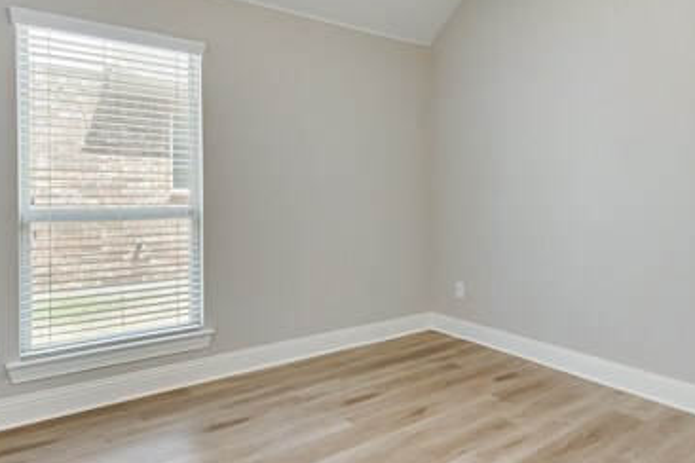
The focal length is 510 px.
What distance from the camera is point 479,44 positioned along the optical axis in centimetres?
368

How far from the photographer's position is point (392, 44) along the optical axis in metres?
3.95

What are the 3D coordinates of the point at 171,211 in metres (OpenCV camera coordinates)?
(-1.00, -0.13, 3.16)

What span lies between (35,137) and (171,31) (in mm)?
927

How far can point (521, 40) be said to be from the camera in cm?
334

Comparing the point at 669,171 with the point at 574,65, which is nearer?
the point at 669,171

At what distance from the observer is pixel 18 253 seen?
2.78 m

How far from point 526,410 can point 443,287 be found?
1619 millimetres

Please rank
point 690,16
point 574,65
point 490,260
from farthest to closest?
1. point 490,260
2. point 574,65
3. point 690,16

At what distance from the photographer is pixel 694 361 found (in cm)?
250

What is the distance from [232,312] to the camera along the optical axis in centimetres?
339

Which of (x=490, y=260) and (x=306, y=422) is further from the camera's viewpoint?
(x=490, y=260)

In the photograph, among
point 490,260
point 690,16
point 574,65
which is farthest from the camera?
point 490,260

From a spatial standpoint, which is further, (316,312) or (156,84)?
(316,312)

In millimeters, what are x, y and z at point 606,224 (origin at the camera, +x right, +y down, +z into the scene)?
(1549, -41, 2869)

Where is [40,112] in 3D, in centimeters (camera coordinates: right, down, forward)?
(-151, -61, 277)

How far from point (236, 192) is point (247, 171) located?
15 cm

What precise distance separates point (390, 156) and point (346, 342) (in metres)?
1.45

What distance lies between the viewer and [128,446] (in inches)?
100

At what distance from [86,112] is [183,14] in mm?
801

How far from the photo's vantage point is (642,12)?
2602mm

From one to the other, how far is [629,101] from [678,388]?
1.59 meters

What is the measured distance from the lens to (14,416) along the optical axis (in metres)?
2.82
